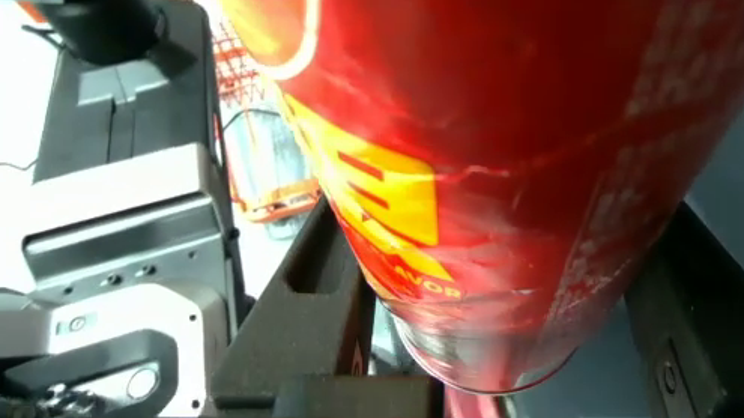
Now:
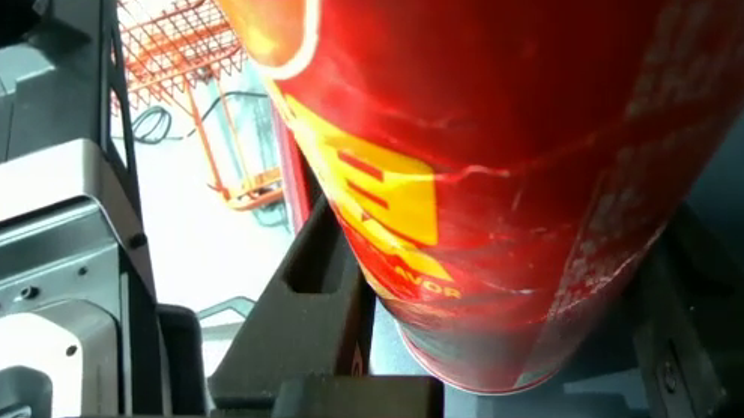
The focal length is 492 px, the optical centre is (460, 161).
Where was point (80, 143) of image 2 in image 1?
[194, 147]
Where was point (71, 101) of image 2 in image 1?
[183, 111]
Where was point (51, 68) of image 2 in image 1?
[165, 82]
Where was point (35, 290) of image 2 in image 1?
[153, 268]
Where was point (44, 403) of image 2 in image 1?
[170, 359]
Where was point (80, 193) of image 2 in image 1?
[197, 189]
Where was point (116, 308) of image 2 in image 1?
[222, 287]
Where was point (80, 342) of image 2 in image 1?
[200, 310]
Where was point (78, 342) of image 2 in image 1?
[199, 310]
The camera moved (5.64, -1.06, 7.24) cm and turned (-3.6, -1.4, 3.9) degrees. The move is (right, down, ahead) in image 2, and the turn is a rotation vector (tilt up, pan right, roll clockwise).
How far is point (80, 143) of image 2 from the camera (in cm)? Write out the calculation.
Same point in image 1: (194, 147)
Lens distortion: small
Corrected for the turn = (194, 147) rotated by (3.6, 1.4, -3.9) degrees = (207, 134)
Shift in x = 207 − 80 = 127 px
Pixels from centre = 207 − 460 = -253 px
Depth = (focal length × move right − pixels from centre × move ahead) / shift = (492 × 5.64 − (-253) × 7.24) / 127 = (2774.88 − (-1831.72)) / 127 = 4606.6 / 127 = 36.3 cm
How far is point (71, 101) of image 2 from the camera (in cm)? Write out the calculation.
Same point in image 1: (183, 111)
Lens distortion: small
Corrected for the turn = (183, 111) rotated by (3.6, 1.4, -3.9) degrees = (193, 99)
Shift in x = 193 − 71 = 122 px
Pixels from centre = 193 − 460 = -267 px
Depth = (focal length × move right − pixels from centre × move ahead) / shift = (492 × 5.64 − (-267) × 7.24) / 122 = (2774.88 − (-1933.08)) / 122 = 4707.96 / 122 = 38.6 cm
